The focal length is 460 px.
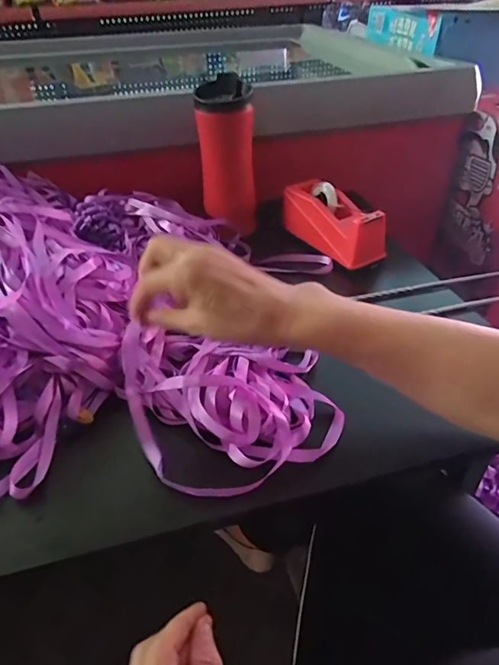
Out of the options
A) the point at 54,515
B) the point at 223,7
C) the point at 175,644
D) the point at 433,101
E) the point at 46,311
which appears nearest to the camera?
the point at 175,644

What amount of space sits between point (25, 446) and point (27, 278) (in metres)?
0.151

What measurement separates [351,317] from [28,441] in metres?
0.279

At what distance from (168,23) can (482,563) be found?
2.512m

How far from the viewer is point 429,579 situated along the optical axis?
0.458 meters

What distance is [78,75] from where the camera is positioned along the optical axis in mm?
2254

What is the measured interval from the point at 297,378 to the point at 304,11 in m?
2.537

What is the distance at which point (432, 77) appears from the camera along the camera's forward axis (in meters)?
0.697

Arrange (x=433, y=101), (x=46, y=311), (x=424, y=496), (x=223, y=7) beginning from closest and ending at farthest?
(x=46, y=311) → (x=424, y=496) → (x=433, y=101) → (x=223, y=7)

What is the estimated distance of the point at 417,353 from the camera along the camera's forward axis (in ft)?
1.046

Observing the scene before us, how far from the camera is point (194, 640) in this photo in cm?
29.3

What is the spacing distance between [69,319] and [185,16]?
2.366 meters

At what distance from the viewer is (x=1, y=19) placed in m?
2.053

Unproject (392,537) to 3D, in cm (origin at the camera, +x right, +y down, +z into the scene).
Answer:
(15.2, 21.8, 48.9)

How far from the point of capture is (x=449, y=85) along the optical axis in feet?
2.341

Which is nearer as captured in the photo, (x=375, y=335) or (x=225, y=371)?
(x=375, y=335)

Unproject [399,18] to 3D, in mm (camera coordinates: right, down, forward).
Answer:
(311, -652, 953)

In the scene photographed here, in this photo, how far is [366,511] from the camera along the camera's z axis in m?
0.506

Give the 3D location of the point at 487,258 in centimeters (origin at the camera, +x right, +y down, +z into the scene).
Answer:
(38.6, -12.0, 74.6)

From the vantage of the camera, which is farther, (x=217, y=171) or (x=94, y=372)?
(x=217, y=171)

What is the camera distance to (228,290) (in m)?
0.324

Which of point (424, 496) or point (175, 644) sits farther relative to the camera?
point (424, 496)

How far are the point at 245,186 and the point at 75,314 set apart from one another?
0.328m
